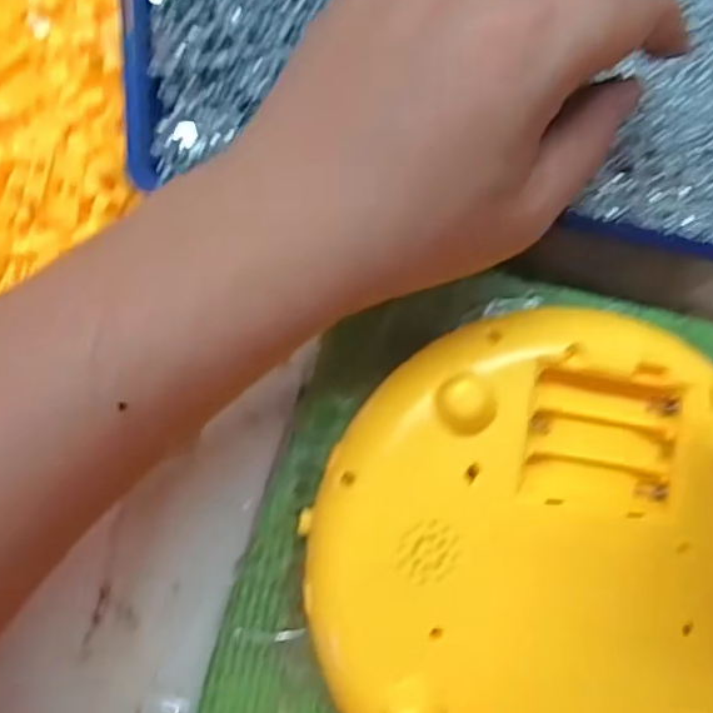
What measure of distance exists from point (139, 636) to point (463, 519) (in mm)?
137

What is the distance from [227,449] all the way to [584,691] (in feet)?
0.52

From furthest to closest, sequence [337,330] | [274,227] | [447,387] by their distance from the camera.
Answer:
1. [337,330]
2. [447,387]
3. [274,227]

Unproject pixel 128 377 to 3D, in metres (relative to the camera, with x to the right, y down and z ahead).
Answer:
(-0.053, 0.004, 0.172)

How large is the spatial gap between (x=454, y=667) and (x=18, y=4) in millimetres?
292

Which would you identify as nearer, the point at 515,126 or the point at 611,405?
the point at 515,126

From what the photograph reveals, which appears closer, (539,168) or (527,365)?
(539,168)

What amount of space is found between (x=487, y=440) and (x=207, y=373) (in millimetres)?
104

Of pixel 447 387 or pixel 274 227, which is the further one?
pixel 447 387

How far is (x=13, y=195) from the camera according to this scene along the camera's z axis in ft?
0.90

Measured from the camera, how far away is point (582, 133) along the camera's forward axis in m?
0.20

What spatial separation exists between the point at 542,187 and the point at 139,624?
0.22 meters

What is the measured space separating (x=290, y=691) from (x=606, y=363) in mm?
169

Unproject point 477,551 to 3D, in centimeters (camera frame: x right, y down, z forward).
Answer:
(4.1, 6.5, 24.0)

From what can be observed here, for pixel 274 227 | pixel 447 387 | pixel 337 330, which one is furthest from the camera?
pixel 337 330

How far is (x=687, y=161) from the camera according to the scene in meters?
0.26

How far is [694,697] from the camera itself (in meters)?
0.24

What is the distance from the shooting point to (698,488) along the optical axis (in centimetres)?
24.5

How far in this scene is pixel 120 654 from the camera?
28.7cm

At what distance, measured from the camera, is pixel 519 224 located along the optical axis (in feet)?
0.65

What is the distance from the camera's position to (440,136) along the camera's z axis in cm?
17.4

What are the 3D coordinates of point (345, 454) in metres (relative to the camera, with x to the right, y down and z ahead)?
(-0.003, 0.034, 0.249)

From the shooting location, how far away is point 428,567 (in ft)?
0.78
